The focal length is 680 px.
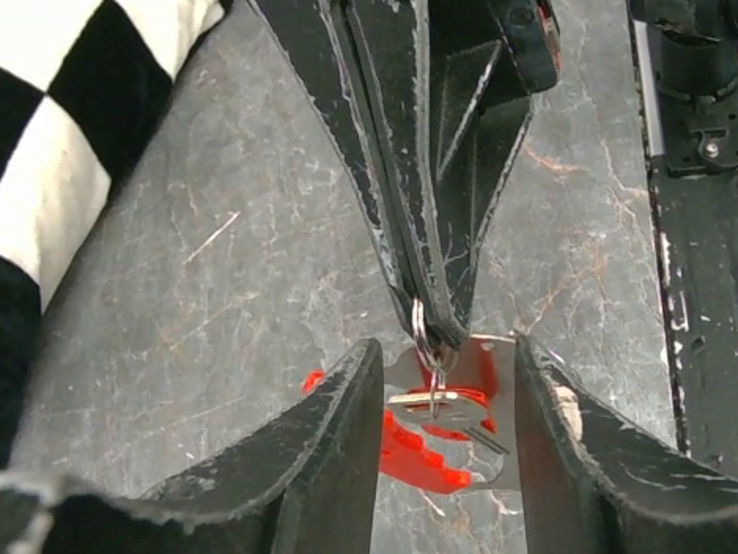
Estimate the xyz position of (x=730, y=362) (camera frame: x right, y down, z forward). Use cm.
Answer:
(23.4, 5.6, 41.4)

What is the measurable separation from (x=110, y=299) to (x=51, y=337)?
2.38 inches

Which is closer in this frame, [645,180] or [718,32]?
[718,32]

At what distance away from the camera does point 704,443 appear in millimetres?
395

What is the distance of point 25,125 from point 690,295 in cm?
54.3

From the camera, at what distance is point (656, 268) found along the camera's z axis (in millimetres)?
471

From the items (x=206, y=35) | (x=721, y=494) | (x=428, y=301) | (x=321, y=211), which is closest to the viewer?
(x=721, y=494)

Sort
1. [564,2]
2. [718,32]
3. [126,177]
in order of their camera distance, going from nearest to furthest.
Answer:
[718,32], [564,2], [126,177]

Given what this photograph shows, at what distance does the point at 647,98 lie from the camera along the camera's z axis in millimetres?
557

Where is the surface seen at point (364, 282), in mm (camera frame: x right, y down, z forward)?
(-2, 4, 557)

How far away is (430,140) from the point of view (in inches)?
6.29

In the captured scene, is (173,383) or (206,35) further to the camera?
(206,35)

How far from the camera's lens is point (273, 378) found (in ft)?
1.76

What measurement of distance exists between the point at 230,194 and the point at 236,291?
0.12 metres

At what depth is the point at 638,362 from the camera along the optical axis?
438mm

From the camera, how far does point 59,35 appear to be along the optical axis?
2.132 ft

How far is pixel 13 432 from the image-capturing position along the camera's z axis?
1.934ft

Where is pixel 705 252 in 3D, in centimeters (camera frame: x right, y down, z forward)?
(24.2, -1.7, 46.1)

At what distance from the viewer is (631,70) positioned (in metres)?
0.58

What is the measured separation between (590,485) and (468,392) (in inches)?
3.85

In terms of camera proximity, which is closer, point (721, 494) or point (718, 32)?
point (721, 494)

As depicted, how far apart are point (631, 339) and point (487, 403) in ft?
1.03

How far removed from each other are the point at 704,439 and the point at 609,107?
0.992 ft
